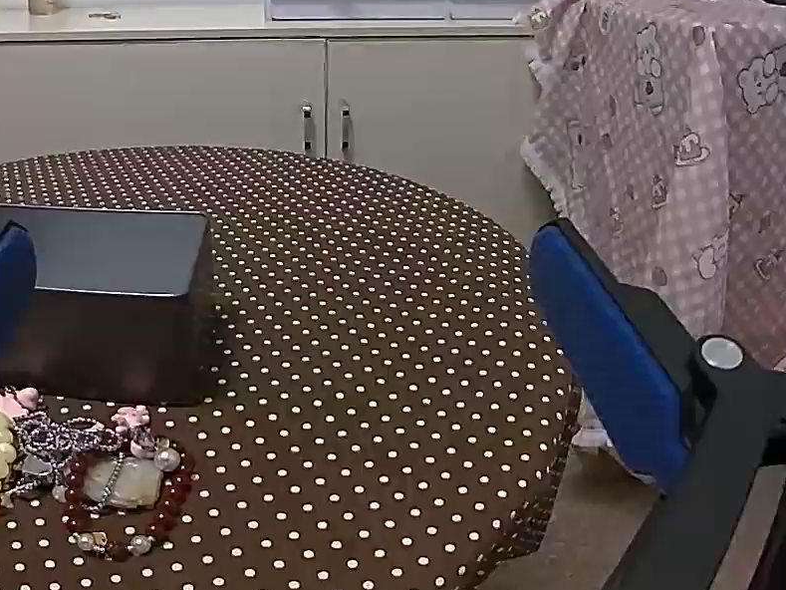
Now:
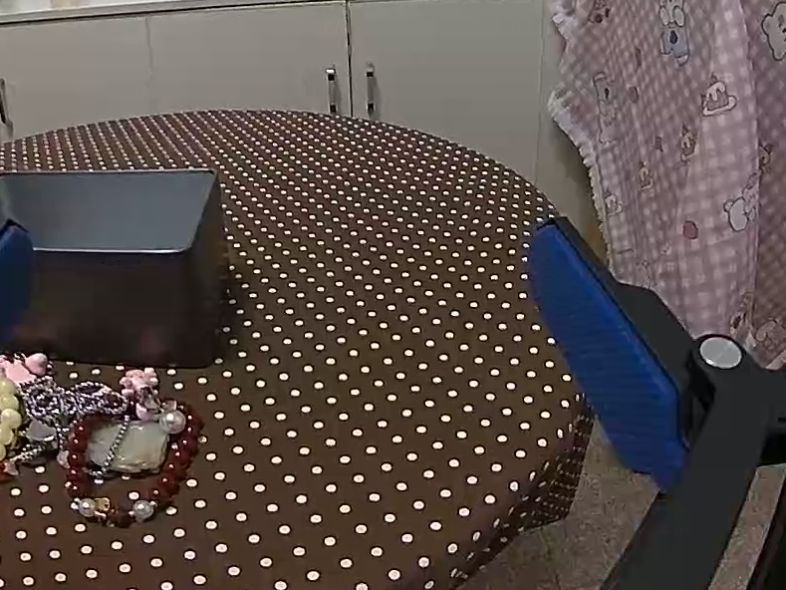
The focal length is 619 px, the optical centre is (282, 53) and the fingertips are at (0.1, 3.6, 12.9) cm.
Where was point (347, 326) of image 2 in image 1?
[332, 369]
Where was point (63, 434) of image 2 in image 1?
[58, 469]
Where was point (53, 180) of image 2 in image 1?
[43, 215]
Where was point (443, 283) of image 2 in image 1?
[425, 329]
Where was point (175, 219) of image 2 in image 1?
[169, 262]
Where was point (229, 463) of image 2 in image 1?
[223, 500]
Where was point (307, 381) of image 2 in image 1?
[295, 422]
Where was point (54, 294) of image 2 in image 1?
[41, 323]
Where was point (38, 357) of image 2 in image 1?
[29, 391]
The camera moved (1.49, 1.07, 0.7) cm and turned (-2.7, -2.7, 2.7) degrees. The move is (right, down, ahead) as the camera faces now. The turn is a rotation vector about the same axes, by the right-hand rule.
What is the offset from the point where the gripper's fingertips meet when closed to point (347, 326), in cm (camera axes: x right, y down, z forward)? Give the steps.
Match in image 1: (332, 369)
Lens distortion: too large to triangulate
Estimated depth ≈ 29.1 cm
Right of the camera ≈ 3.3 cm
Down from the camera ≈ 13.9 cm
Offset = (right, down, depth) - fingertips = (3.3, 13.9, 29.1) - (0.1, 3.6, 12.9) = (3.2, 10.3, 16.2) cm
Between the fingers? no
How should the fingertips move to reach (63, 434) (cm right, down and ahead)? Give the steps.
Match in image 1: (58, 469)
Lens distortion: large, but it has little effect on this depth
Without the rotation = (58, 469) rotated by (2.7, 2.7, -2.7) degrees = (115, 431)
Shift in x = 115 - 63 = 52 px
Pixels from centre = 115 - 282 = -167 px
Depth = (focal length · move right - pixels from centre · move ahead) / shift = (619 · 1.49 - (-167) · 0.7) / 52 = (922.31 - (-116.9)) / 52 = 1039.21 / 52 = 20.0 cm
Right of the camera ≈ -8.7 cm
Down from the camera ≈ 15.1 cm
Offset = (right, down, depth) - fingertips = (-8.7, 15.1, 20.0) - (0.1, 3.6, 12.9) = (-8.8, 11.5, 7.1) cm
Between the fingers? no
